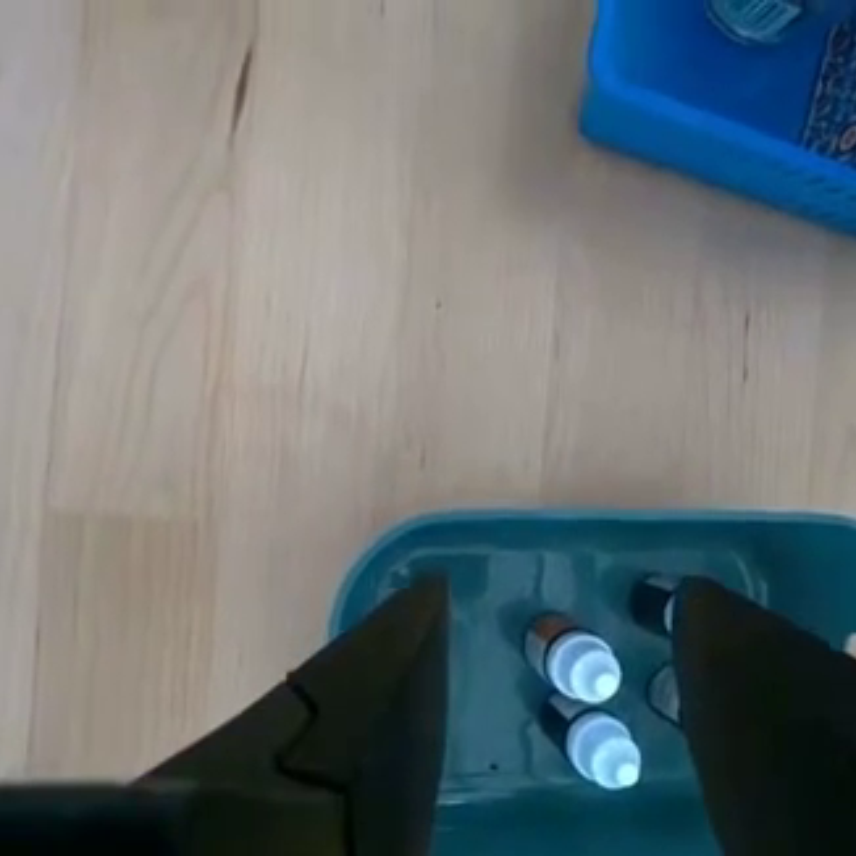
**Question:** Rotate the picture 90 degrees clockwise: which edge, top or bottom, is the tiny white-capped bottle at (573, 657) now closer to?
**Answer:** Bottom.

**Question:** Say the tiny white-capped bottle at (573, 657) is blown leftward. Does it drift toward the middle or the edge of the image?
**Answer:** The middle.

